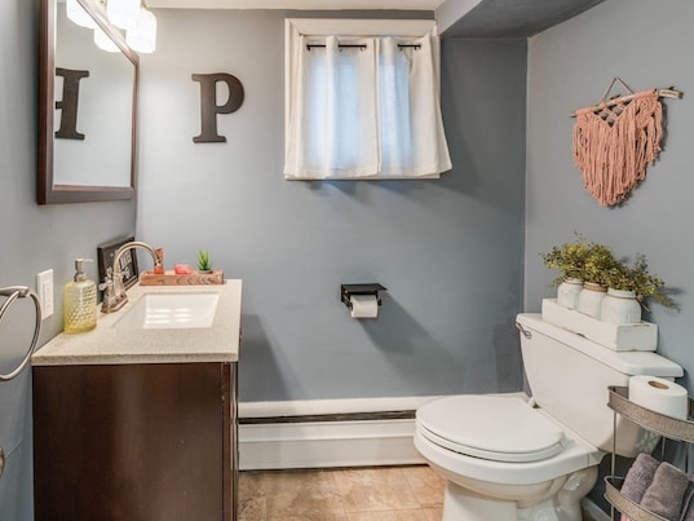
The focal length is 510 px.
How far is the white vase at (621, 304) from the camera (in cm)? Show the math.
Opposite edges: (600, 307), (641, 307)
Physical size ≈ 13.1 cm
Size in pixels = 641 - 600 = 41 px
Depth = focal length × physical size / size in pixels = 510 × 13.1 / 41 = 163.0 cm
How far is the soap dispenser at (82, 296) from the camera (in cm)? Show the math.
Opposite edges: (80, 258), (80, 333)
Physical size ≈ 20.2 cm
Size in pixels = 333 - 258 = 75 px
Depth = focal length × physical size / size in pixels = 510 × 20.2 / 75 = 137.4 cm
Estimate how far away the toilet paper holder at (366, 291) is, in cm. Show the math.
Opposite edges: (340, 291), (386, 290)
Physical size ≈ 21.6 cm
Size in pixels = √((386 - 340)² + (291 - 290)²) = 46 px
Depth = focal length × physical size / size in pixels = 510 × 21.6 / 46 = 239.5 cm
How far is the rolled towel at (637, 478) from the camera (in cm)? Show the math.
Opposite edges: (650, 455), (628, 499)
Physical size ≈ 13.5 cm
Size in pixels = √((650 - 628)² + (499 - 455)²) = 49 px
Depth = focal length × physical size / size in pixels = 510 × 13.5 / 49 = 140.5 cm
